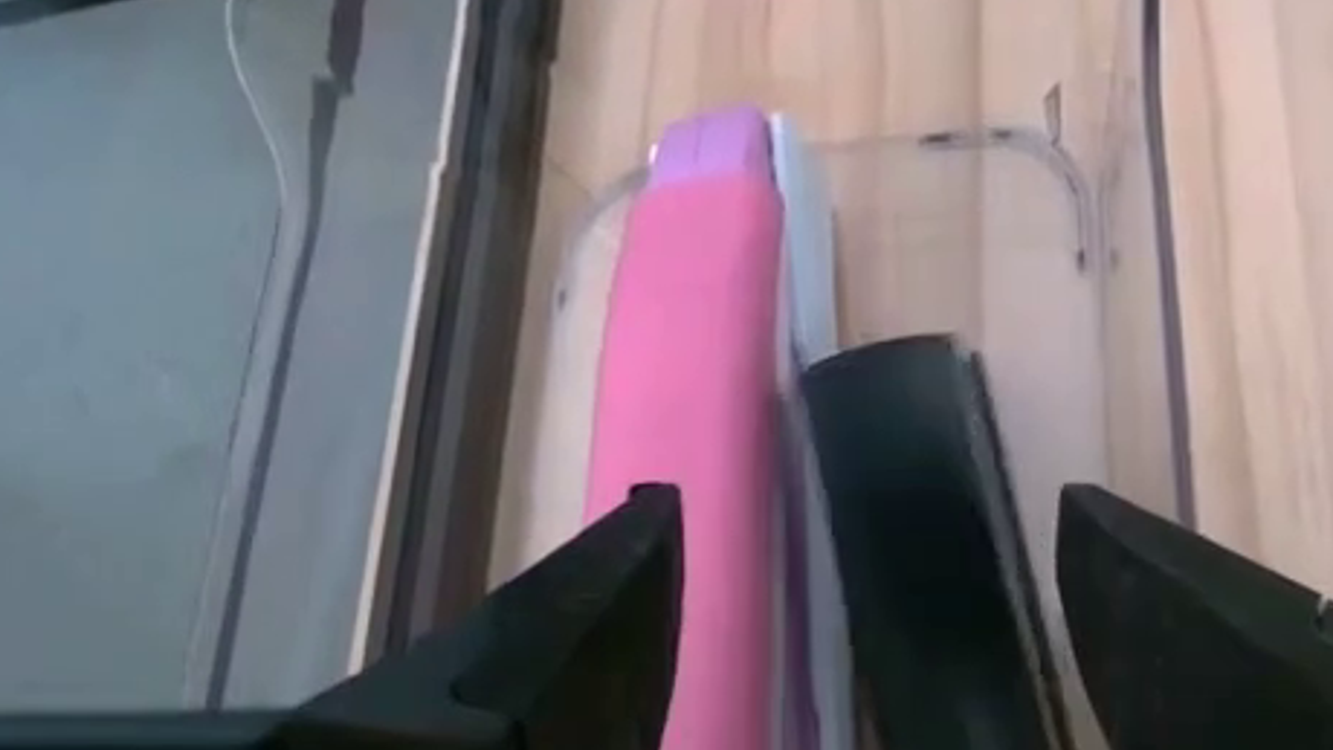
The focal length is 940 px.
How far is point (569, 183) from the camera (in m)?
0.274
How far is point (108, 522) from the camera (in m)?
1.470
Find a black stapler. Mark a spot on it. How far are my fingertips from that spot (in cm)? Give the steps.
Where the fingertips would meet: at (880, 534), depth: about 11.0 cm
Black stapler: at (917, 563), depth: about 15.7 cm
Ahead = object depth - fingertip depth = 15.7 - 11.0 = 4.7 cm
Right of the fingertips: about 1.1 cm
Down from the fingertips: about 1.3 cm
Straight-line distance = sqrt(ahead^2 + right^2 + down^2) = sqrt(4.7^2 + 1.1^2 + 1.3^2) = 5.0 cm
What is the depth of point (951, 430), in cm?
16.1
